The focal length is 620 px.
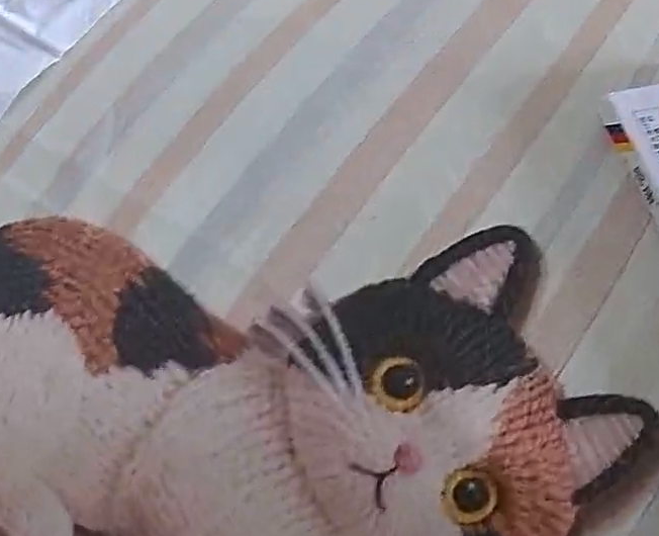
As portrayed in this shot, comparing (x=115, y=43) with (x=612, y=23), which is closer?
(x=612, y=23)

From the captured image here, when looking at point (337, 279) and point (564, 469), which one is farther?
point (337, 279)

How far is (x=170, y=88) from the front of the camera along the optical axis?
0.243 metres

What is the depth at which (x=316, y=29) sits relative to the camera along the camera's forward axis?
0.243 m

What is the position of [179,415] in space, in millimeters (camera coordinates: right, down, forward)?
(-47, 45, 188)

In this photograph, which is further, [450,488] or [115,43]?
[115,43]

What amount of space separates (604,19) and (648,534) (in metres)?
0.196

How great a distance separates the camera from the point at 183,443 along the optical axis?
0.604ft

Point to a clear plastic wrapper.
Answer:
(18,31)

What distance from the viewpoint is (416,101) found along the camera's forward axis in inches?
8.69

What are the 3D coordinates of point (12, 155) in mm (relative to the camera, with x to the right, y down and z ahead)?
(-136, -56, 247)

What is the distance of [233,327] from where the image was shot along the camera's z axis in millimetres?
197

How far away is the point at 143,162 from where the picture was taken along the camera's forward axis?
230 mm

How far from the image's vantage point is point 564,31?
0.741 feet

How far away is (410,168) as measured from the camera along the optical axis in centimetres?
21.0

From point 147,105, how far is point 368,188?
100 millimetres

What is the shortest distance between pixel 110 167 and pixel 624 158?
18.8 cm

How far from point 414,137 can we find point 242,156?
6.1cm
